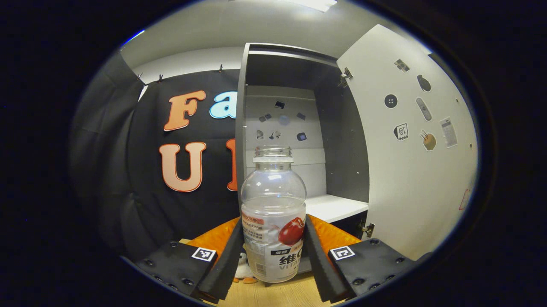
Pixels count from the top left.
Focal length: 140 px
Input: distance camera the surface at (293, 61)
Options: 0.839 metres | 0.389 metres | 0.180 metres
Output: 0.389 metres
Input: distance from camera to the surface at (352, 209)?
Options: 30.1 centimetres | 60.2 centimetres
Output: 30.1 centimetres
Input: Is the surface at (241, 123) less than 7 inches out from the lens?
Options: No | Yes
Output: No
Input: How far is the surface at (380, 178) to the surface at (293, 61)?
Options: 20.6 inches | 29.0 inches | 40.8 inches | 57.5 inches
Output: 20.6 inches
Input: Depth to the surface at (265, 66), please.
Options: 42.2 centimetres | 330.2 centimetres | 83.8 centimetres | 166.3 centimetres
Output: 42.2 centimetres
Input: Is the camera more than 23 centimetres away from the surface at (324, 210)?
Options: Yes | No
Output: Yes
